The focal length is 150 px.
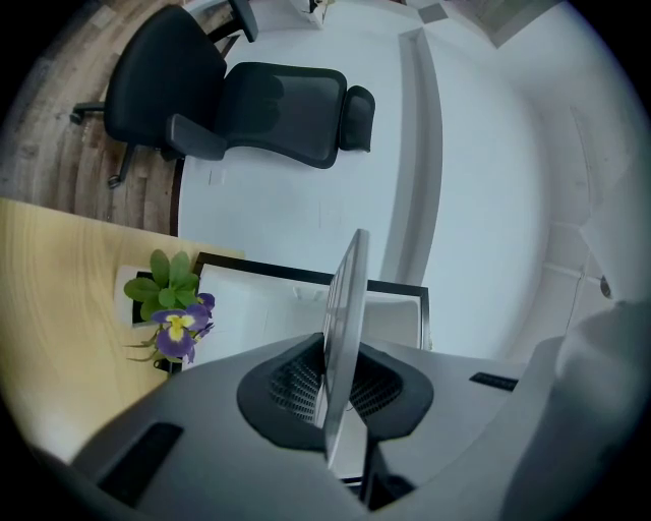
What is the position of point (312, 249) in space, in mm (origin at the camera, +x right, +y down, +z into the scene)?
(-67, -50, 740)

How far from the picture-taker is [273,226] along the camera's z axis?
27.99 inches

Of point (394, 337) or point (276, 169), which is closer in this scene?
point (394, 337)

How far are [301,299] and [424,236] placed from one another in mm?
625

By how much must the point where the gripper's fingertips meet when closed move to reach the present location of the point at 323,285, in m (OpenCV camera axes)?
(-0.012, -0.011, 0.142)

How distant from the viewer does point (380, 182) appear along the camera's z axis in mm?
681

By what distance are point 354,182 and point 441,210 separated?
1.378ft

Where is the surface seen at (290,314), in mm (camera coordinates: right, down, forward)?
(-102, 155, 414)

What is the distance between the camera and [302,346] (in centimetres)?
8.5

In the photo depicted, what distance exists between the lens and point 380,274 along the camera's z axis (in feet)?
2.55

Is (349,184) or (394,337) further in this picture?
(349,184)

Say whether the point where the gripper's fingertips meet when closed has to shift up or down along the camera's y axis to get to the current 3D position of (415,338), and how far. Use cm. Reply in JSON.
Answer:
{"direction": "down", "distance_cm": 9.1}

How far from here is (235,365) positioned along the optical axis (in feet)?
0.20

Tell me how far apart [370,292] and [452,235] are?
2.080 ft

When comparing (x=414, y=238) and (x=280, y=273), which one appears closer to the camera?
(x=280, y=273)

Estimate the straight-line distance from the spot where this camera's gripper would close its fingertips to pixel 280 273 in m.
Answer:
0.17

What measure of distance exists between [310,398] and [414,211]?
33.75 inches

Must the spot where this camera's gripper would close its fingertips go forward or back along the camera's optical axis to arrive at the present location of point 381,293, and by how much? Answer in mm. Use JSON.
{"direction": "forward", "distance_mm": 151}

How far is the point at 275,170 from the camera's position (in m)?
0.66

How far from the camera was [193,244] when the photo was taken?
24.2 cm

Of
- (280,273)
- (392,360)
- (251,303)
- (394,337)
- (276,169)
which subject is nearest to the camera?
(392,360)

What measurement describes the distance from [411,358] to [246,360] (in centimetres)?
8.6

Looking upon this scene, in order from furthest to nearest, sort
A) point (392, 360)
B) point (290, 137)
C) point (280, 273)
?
point (290, 137)
point (280, 273)
point (392, 360)

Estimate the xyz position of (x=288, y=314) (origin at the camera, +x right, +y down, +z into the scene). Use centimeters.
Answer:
(-10.8, 15.5, 41.3)

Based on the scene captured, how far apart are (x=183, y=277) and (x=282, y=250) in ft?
2.03

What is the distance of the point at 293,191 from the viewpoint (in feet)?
2.23

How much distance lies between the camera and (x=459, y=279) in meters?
0.65
